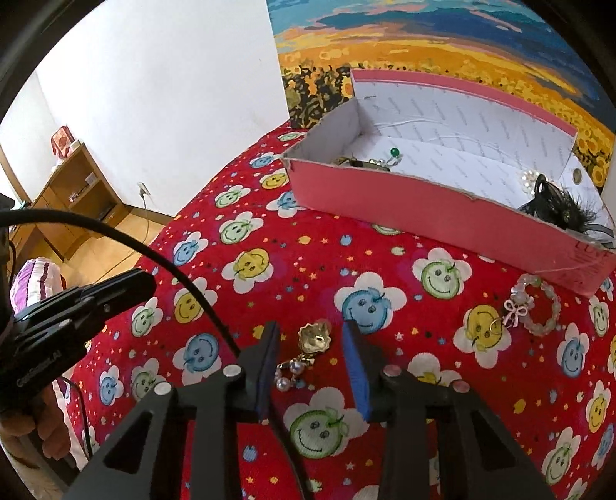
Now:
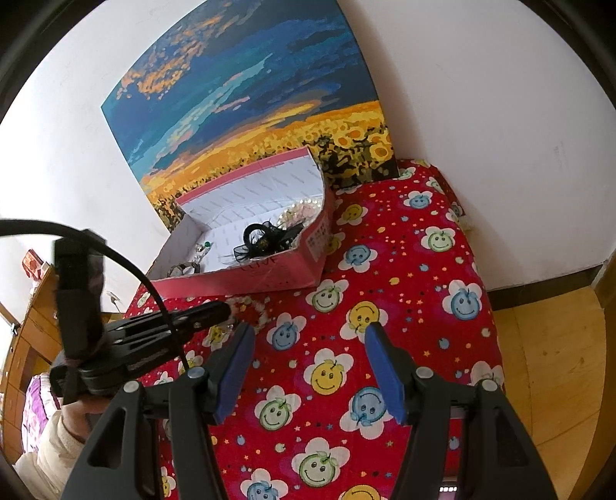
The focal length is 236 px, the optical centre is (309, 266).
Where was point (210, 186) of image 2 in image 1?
[427, 80]
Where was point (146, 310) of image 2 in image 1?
[244, 216]
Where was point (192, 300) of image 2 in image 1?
[396, 236]
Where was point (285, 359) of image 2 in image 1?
[576, 390]
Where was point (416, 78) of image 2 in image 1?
out of view
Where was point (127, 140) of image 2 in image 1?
out of view
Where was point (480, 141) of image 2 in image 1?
out of view
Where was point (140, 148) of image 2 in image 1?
out of view
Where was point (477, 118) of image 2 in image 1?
out of view
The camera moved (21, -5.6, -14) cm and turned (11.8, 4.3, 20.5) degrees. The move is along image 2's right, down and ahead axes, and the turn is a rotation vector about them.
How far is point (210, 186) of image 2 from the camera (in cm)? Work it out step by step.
Match in image 1: (427, 80)
Lens distortion: too large to triangulate
Estimated depth ≈ 35.4 cm
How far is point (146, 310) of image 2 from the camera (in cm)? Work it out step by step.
Match in image 1: (244, 216)
Lens distortion: too large to triangulate
Estimated depth ≈ 34.4 cm
